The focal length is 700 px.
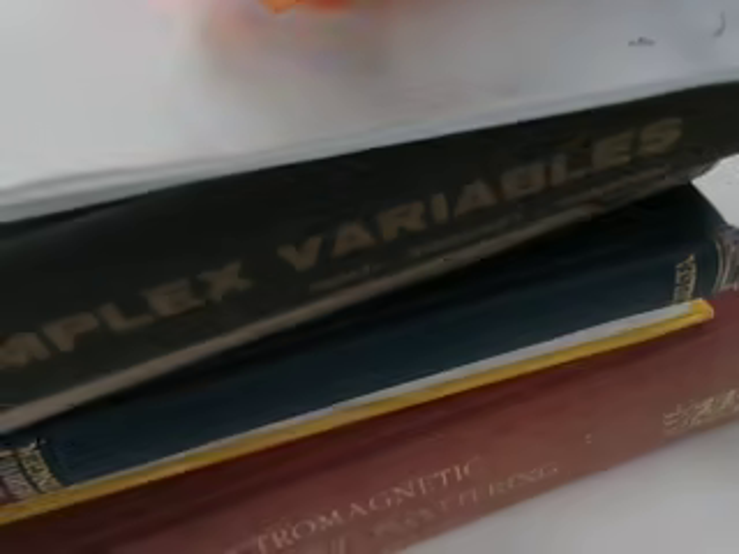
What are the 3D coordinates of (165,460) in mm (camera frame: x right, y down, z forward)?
(-46, 41, 156)

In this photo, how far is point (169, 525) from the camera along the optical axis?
166 mm

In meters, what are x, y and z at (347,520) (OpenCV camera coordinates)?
(-0.007, 0.063, 0.182)

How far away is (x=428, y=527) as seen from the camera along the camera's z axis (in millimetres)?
197

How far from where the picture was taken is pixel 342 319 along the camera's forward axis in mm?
143

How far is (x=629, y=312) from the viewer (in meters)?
0.154

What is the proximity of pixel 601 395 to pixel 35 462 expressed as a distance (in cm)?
13.4

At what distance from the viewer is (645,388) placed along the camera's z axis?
0.615ft

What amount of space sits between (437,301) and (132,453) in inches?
2.72

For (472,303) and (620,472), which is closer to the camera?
(472,303)

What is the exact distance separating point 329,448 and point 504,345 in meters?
0.052

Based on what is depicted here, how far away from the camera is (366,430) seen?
172mm

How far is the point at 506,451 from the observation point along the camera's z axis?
0.609 feet

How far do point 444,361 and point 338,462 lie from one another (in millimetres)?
42

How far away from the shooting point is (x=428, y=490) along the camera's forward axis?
0.186 metres

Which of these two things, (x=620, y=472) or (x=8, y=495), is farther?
(x=620, y=472)

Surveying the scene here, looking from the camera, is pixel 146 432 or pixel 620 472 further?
pixel 620 472

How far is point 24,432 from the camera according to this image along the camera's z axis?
135 millimetres

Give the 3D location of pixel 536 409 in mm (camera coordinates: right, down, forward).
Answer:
(42, 34, 179)
